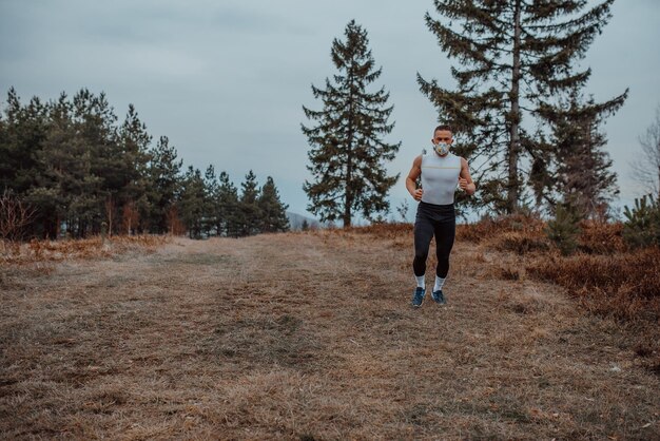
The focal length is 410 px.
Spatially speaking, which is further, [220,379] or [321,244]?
[321,244]

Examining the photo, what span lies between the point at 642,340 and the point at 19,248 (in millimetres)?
11959

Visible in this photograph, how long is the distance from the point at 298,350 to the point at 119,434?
180cm

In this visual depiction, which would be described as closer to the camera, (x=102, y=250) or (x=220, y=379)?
(x=220, y=379)

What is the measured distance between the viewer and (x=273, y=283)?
705 cm

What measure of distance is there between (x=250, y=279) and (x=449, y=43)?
11.9m

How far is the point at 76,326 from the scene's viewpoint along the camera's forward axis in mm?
4539

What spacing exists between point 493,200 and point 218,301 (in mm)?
11279

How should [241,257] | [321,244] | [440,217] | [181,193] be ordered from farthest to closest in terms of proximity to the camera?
1. [181,193]
2. [321,244]
3. [241,257]
4. [440,217]

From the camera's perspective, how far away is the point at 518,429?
263cm

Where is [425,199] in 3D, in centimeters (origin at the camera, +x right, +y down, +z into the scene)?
(133, -29, 564)

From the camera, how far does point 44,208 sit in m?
29.9

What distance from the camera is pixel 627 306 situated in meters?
5.04

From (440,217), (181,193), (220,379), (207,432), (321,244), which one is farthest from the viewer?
(181,193)

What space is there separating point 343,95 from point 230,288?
20685 millimetres

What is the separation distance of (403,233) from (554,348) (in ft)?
32.5

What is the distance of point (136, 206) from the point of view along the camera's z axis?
112 feet

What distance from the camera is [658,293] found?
5477 millimetres

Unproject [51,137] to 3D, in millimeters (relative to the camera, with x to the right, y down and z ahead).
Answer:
(-19742, -5859, 28734)

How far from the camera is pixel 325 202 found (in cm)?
2489

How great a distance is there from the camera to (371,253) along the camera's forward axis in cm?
1081

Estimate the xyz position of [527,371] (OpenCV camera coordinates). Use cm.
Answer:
(173, 133, 356)

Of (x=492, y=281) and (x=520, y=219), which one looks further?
(x=520, y=219)
